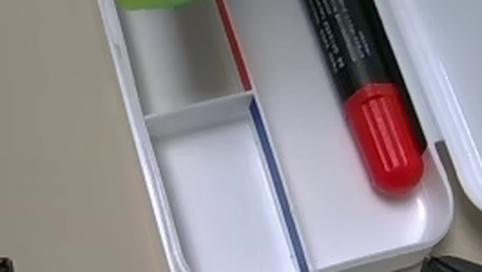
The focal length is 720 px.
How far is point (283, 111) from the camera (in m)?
0.231
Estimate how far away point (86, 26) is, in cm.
24.4
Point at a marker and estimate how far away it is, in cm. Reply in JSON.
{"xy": [374, 98], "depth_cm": 22.0}
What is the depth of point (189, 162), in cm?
22.6
